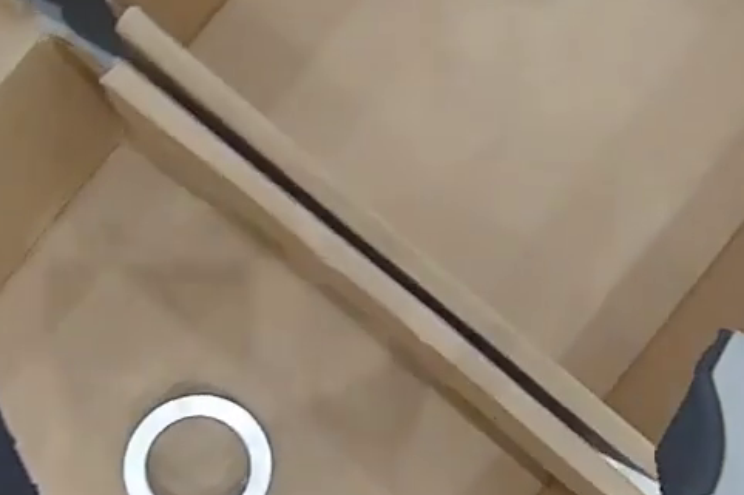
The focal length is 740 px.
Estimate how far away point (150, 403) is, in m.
0.261
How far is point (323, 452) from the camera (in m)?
0.269
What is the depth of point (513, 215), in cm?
27.4
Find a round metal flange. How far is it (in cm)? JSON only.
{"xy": [198, 404], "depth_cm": 25.1}
